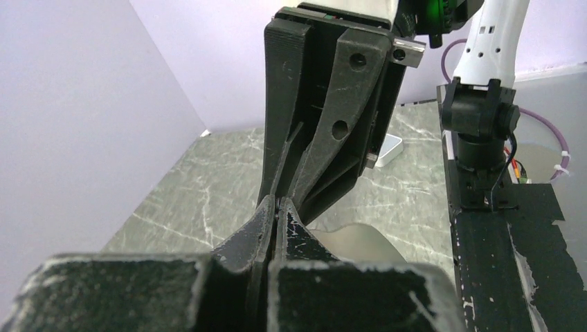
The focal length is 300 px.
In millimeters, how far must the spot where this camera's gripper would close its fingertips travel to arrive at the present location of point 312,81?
65

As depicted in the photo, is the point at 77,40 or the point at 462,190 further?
the point at 77,40

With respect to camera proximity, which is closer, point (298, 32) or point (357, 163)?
point (298, 32)

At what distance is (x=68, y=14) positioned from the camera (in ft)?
2.083

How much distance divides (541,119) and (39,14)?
3.127 feet

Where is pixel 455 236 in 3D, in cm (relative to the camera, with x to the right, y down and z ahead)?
(22.2, 9.4, 40.5)

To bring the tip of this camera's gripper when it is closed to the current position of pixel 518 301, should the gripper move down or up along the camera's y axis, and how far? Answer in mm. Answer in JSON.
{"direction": "down", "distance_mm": 128}

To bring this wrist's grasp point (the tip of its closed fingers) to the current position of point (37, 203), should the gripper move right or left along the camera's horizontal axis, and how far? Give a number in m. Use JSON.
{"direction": "left", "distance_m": 0.487}

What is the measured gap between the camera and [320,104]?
16.3 centimetres

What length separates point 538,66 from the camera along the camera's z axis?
24.10 inches

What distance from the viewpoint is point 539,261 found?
0.340 m

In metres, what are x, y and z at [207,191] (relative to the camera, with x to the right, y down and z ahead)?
(-0.201, 0.055, 0.702)

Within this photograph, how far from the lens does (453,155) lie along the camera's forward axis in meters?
0.520

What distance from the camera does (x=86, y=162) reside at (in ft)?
2.149

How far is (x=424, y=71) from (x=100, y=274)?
2.505ft

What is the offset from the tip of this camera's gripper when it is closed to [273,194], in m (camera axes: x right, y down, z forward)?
(-0.004, -0.004, 0.006)

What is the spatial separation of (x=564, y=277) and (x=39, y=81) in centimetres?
88.6

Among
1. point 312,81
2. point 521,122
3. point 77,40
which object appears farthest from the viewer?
point 77,40

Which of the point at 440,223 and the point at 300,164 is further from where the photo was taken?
the point at 440,223

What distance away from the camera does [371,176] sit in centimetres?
54.9

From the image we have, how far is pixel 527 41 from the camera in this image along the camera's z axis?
0.590m

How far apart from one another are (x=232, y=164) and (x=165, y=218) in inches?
7.78

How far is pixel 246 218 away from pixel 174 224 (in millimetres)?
181

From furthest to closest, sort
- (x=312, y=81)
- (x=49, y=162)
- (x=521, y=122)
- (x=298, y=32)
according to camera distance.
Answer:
(x=49, y=162)
(x=521, y=122)
(x=312, y=81)
(x=298, y=32)

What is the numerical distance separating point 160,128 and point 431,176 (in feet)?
2.311

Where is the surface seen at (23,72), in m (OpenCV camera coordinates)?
(-0.510, -0.180, 0.561)

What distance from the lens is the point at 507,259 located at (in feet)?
1.169
